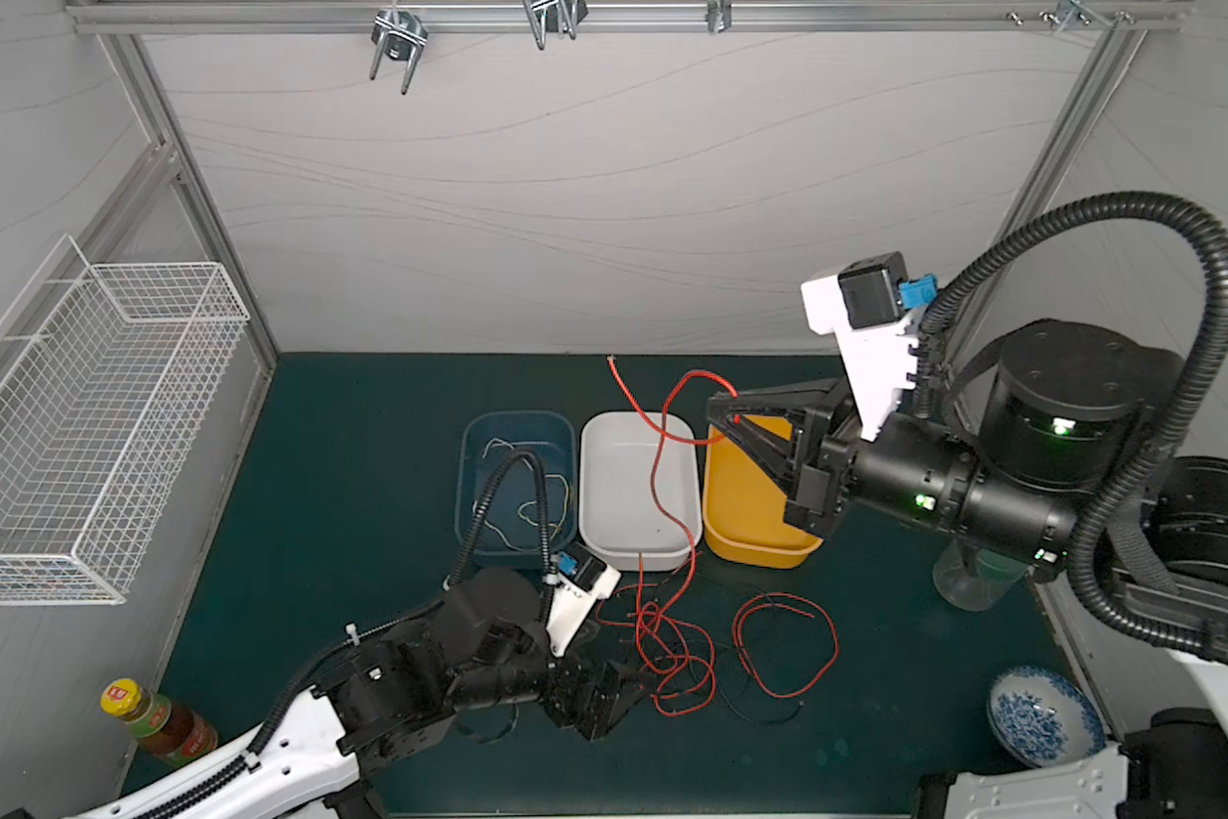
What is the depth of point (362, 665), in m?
0.54
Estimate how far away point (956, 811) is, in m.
0.64
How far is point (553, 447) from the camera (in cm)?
111.2
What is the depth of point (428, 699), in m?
0.54
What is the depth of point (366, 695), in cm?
52.1
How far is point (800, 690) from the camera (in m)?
0.86
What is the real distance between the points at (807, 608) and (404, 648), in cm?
58.1
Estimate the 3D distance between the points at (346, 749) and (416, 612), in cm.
11.1
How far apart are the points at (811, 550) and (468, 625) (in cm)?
55.4
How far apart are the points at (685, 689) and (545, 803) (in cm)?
20.7
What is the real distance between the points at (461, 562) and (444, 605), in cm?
3.7
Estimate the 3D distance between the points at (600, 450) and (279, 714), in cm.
65.2
